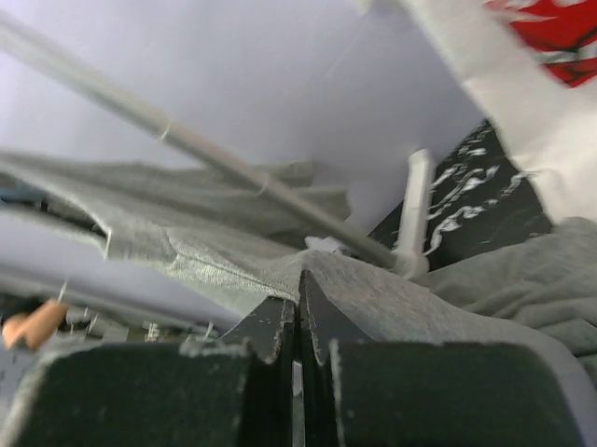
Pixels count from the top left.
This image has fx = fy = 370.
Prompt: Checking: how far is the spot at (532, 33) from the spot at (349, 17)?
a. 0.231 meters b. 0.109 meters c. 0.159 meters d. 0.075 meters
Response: a.

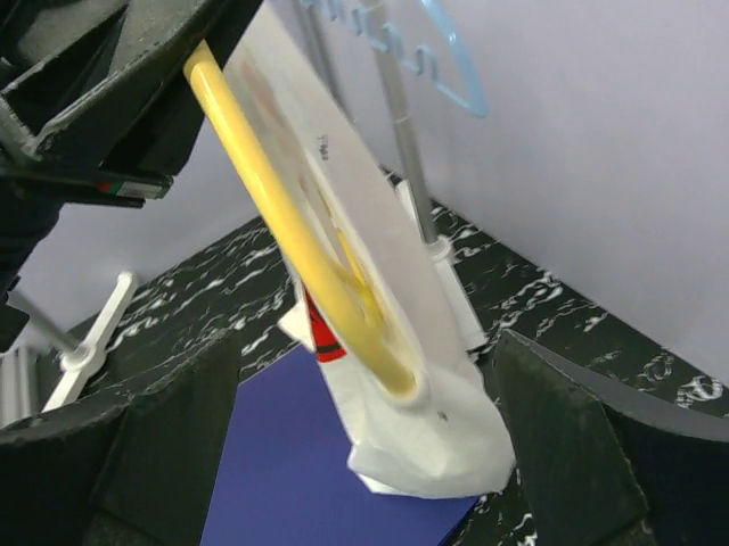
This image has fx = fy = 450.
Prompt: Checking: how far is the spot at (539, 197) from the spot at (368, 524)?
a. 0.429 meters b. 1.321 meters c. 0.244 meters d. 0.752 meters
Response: a.

